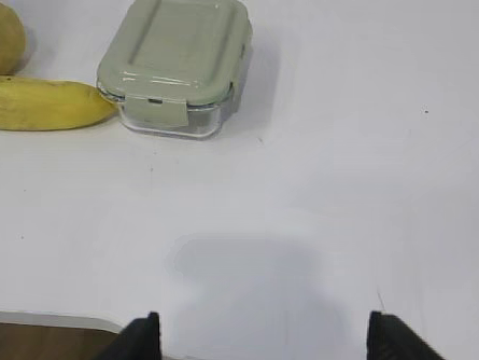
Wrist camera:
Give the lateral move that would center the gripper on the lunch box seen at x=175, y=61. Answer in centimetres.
5.8 cm to the left
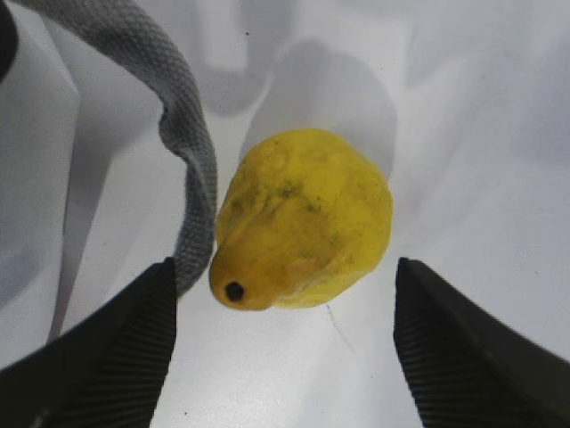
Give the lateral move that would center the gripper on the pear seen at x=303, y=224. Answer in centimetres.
0.8 cm to the right
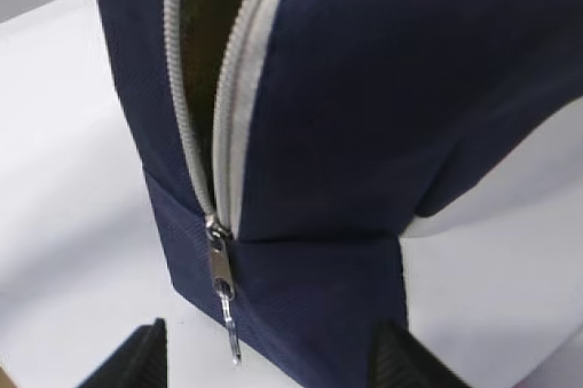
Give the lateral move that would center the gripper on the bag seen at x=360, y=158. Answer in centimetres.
2.2 cm to the right
